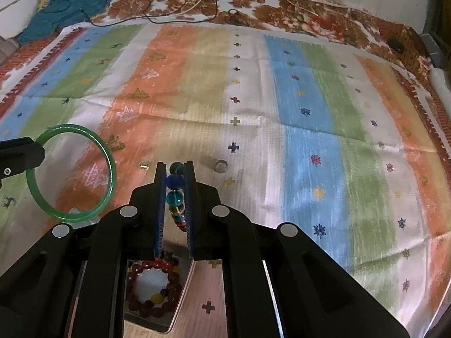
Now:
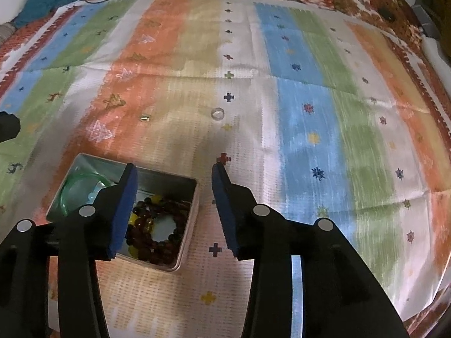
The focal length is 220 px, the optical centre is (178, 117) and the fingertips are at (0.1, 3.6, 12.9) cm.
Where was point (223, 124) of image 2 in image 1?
[226, 178]
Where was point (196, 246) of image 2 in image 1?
[189, 304]
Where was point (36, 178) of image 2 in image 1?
[29, 217]
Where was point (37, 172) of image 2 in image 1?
[31, 211]
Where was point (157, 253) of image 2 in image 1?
[148, 306]
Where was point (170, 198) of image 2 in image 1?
[164, 255]
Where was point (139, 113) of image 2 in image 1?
[138, 159]
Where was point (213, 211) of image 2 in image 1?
[208, 273]
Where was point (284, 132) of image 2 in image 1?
[289, 188]
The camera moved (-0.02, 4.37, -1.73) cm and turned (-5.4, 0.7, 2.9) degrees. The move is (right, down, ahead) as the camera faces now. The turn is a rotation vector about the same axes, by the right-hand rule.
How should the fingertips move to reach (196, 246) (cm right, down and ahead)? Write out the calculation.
Same point in image 1: (189, 304)
Lens distortion: too large to triangulate
Estimated depth ≈ 21.0 cm
Right of the camera ≈ 2.0 cm
Down from the camera ≈ 14.1 cm
Offset = (right, down, depth) - fingertips = (2.0, 14.1, 21.0) - (0.1, 3.6, 12.9) = (1.9, 10.5, 8.1) cm
Between the fingers? no
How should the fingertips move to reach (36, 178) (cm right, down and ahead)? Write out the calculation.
Same point in image 1: (29, 217)
Lens distortion: too large to triangulate
Estimated depth ≈ 26.7 cm
Right of the camera ≈ -21.1 cm
Down from the camera ≈ 9.0 cm
Offset = (right, down, depth) - fingertips = (-21.1, 9.0, 26.7) - (0.1, 3.6, 12.9) = (-21.2, 5.4, 13.8) cm
Between the fingers? no
